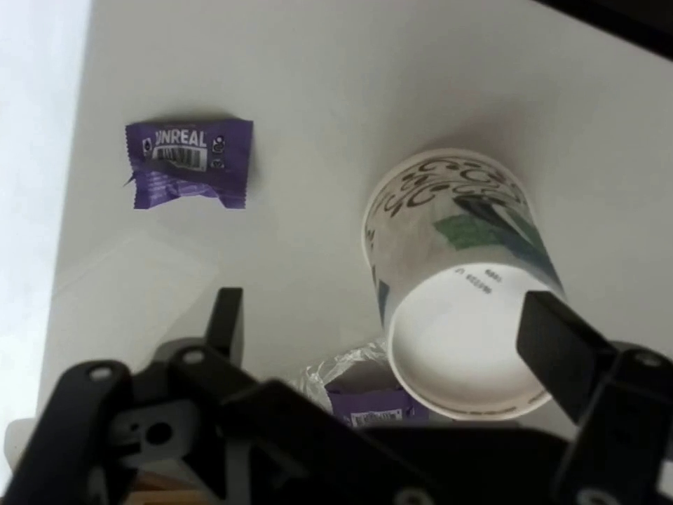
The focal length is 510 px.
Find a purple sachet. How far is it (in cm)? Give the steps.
Position in the image: (187, 156)
Opposite edges: (130, 164), (248, 164)
Span in pixels = 248 − 130 = 118 px
True span ≈ 6.7 cm
Depth = focal length × true span ÷ span in pixels = 510 × 6.7 ÷ 118 = 29.0 cm
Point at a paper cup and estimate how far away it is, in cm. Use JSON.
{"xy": [456, 254], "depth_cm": 17.2}
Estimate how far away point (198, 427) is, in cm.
11.6
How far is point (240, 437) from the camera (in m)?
0.092
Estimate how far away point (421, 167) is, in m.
0.253
